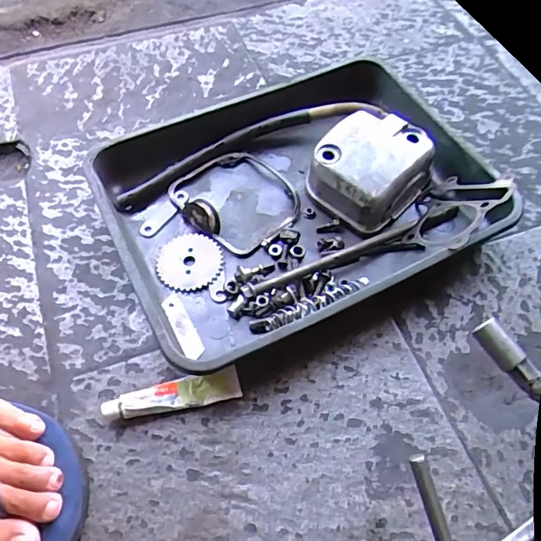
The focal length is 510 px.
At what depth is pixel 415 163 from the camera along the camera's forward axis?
506 millimetres

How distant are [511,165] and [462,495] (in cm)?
36.2

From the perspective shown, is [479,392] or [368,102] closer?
[479,392]

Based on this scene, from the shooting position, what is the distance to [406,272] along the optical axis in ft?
1.45

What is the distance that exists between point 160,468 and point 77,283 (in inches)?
7.61

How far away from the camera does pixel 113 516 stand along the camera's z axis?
381mm

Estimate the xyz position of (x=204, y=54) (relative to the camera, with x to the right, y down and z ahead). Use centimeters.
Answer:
(-8.9, -28.9, 68.4)

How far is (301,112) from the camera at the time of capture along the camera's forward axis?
57.0 cm

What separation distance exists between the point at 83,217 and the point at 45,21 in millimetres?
472

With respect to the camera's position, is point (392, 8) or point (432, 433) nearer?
point (432, 433)

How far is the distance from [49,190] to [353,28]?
1.522 feet

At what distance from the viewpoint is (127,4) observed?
2.647 feet

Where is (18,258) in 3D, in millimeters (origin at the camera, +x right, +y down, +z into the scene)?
(-249, -12, 505)

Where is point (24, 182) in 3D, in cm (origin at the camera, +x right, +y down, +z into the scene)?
(-26.9, -9.6, 55.9)

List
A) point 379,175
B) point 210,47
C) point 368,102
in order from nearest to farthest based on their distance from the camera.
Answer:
point 379,175
point 368,102
point 210,47

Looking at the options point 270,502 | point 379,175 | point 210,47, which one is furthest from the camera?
point 210,47

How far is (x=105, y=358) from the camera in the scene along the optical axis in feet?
1.47

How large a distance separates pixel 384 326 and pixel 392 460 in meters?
0.12

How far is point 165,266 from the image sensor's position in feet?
1.61

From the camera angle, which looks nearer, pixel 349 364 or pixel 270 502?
pixel 270 502

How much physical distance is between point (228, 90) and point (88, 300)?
312 millimetres

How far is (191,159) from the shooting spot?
1.818ft

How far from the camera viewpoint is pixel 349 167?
1.612 ft
